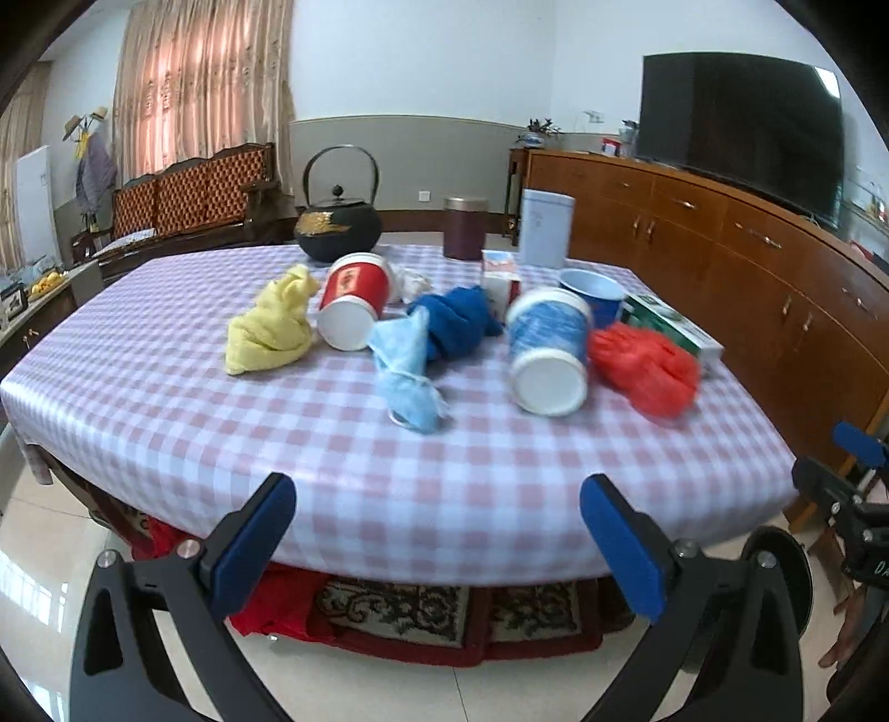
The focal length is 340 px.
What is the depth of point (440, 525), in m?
0.174
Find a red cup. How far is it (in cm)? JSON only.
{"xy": [359, 281], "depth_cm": 28.3}
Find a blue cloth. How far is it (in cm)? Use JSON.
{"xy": [461, 319], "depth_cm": 26.7}
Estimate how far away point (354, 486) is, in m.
0.181
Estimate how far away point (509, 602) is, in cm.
41.8
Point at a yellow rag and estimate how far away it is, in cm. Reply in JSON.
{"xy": [273, 334], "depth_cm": 25.0}
